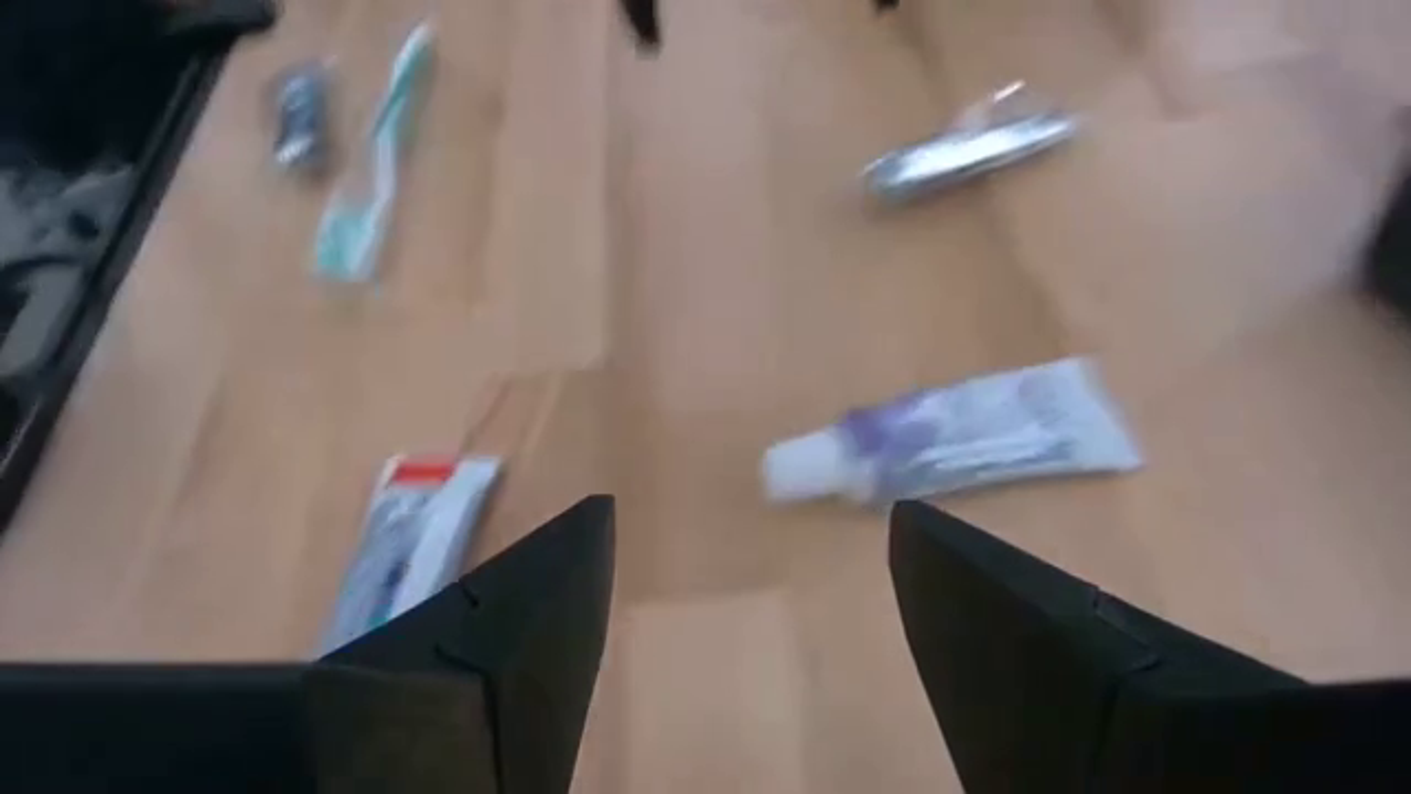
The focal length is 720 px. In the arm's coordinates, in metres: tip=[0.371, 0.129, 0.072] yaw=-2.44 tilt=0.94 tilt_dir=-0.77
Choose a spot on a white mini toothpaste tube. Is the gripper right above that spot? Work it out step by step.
White mini toothpaste tube: at (1026, 422)
Spot straight below the gripper: (784, 653)
Gap right in the picture: about 0.068 m
Gap up in the picture: about 0.055 m
Picture right, in the arm's axes = (cos(yaw), sin(yaw)) = (cos(-2.44), sin(-2.44)) = (-0.764, -0.645)
Picture up, in the arm's axes = (-sin(yaw), cos(yaw)) = (0.645, -0.764)
Move = gap right * picture right + gap up * picture up = 0.068 * (-0.764, -0.645) + 0.055 * (0.645, -0.764) = (-0.016, -0.086) m
Goal = tip + move = (0.371, 0.129) + (-0.016, -0.086) = (0.355, 0.043) m
Length of the move = sqrt((-0.016)^2 + (-0.086)^2) = 0.087 m
Lined up (within 0.02 m)? 0.087 >= 0.02, so no
